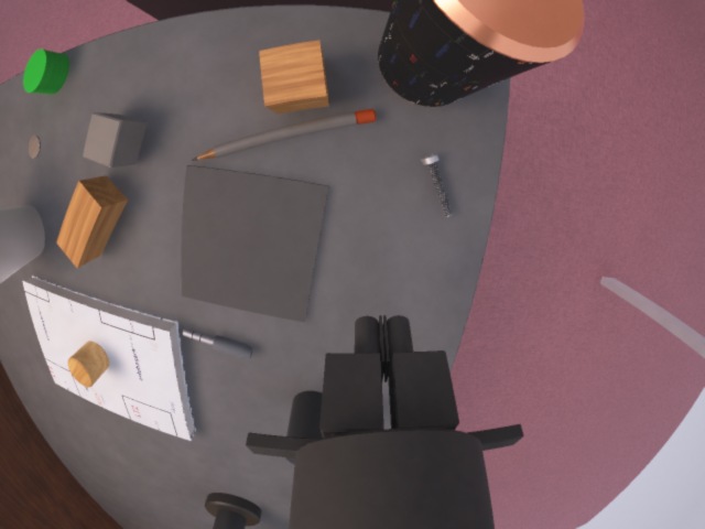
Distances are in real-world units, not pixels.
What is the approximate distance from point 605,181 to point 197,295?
4.501ft

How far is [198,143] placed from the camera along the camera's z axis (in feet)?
0.604

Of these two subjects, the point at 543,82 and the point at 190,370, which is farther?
the point at 543,82

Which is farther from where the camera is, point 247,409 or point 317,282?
point 247,409

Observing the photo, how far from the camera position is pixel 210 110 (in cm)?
17.7

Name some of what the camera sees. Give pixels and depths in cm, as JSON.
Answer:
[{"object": "bolt", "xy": [437, 183], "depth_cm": 19.2}, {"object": "block", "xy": [294, 77], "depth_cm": 14.3}, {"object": "cylinder", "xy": [305, 417], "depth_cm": 22.6}, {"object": "can", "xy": [472, 44], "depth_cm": 7.3}, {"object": "plug", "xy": [223, 344], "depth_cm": 22.6}]

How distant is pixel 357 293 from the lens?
226 millimetres

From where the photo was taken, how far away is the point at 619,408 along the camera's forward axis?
4.659ft

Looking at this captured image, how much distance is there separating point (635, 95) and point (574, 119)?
45.3 cm

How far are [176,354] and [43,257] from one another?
0.637 ft

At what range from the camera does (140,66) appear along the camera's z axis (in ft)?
0.520

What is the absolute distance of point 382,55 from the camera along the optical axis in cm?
14.7

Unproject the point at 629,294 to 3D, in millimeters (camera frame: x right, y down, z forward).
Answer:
(1113, 122, 868)

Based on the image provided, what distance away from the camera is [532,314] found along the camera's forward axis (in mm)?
1088

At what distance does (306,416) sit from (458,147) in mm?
235

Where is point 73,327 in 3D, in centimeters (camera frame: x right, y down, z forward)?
(-28.6, 6.5, 21.5)

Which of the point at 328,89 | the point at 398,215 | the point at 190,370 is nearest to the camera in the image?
the point at 328,89

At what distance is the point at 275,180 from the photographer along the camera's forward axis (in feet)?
0.631
